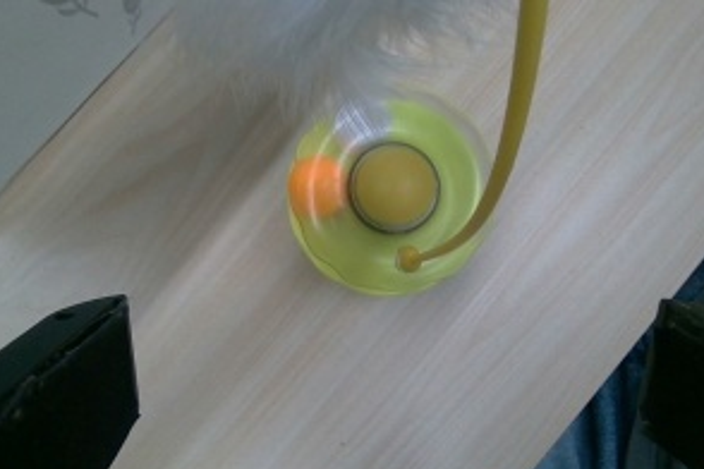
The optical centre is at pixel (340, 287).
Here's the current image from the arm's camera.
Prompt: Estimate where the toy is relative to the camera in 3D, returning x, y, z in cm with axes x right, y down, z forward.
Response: (1.9, -3.6, 20.7)

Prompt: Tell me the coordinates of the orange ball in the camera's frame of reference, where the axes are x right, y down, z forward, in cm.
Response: (-1.0, -4.0, 21.0)

